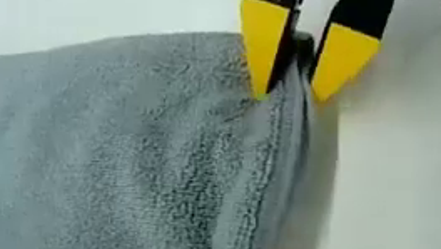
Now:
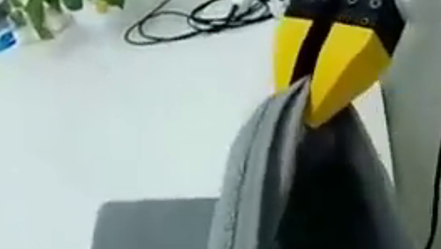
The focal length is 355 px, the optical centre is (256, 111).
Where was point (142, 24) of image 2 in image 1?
out of view
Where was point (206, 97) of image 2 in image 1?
out of view
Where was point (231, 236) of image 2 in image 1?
moved
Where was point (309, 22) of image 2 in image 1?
moved
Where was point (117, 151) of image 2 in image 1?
[46, 4]
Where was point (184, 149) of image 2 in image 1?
out of view
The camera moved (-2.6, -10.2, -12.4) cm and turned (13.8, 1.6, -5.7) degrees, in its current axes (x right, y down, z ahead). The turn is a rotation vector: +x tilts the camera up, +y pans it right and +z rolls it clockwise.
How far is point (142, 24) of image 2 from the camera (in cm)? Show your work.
Match in image 1: out of view, so can't triangulate
Estimated depth ≈ 71.1 cm
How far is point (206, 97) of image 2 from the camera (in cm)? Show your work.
Match in image 1: out of view, so can't triangulate
Estimated depth ≈ 49.1 cm
